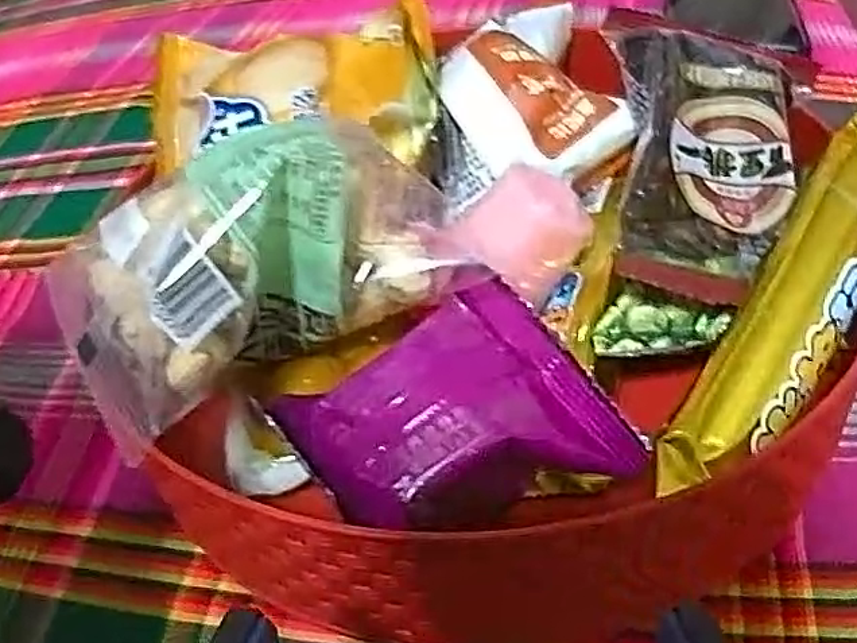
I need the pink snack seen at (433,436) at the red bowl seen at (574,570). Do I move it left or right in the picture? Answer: Right
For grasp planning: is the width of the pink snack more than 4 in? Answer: No
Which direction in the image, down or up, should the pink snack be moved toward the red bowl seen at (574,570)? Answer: Down
